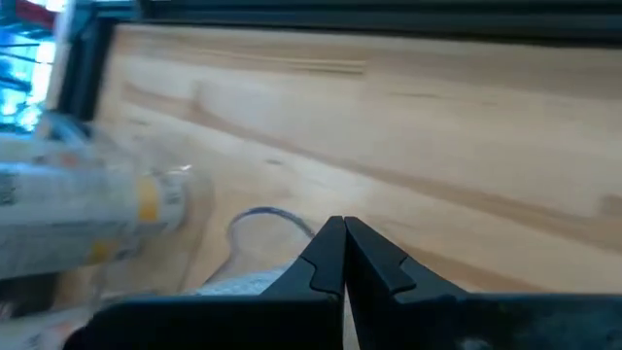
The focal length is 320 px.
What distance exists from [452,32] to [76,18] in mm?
480

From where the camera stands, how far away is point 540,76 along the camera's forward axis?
16.7 cm

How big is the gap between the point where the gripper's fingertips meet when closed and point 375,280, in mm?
42

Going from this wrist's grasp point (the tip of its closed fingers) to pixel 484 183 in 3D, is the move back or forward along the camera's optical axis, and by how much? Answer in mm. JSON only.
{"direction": "forward", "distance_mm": 68}

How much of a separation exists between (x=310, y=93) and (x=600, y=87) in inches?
6.64

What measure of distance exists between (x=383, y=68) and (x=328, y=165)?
0.08 metres

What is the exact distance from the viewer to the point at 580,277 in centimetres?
15.4

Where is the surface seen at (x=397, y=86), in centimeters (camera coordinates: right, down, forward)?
(5.2, -5.8, 20.6)

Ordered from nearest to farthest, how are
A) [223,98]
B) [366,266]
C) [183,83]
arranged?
[366,266]
[223,98]
[183,83]

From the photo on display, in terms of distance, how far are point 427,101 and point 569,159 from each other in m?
0.08

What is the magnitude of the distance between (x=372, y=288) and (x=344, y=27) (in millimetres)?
204

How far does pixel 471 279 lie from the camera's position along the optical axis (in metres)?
0.18

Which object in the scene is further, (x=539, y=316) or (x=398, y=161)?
(x=398, y=161)

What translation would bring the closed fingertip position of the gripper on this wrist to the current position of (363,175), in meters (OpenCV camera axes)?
(0.021, -0.018, 0.104)

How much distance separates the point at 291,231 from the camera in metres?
0.24

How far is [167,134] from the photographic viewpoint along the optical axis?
0.32 m

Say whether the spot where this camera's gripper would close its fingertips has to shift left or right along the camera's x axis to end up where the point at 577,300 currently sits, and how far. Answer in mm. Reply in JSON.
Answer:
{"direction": "right", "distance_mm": 18}

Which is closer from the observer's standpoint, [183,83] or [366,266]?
[366,266]

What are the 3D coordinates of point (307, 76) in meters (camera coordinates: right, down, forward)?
(-0.008, -0.076, 0.242)

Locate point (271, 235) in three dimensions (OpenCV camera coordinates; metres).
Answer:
(-0.036, 0.047, 0.248)

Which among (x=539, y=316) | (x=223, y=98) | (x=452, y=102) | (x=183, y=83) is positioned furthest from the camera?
(x=183, y=83)

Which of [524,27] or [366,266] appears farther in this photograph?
[524,27]

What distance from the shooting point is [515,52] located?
0.568ft

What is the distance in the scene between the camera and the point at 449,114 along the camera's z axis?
0.19 meters

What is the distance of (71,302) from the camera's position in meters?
0.40

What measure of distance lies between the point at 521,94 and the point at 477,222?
0.07 metres

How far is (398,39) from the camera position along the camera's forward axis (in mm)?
207
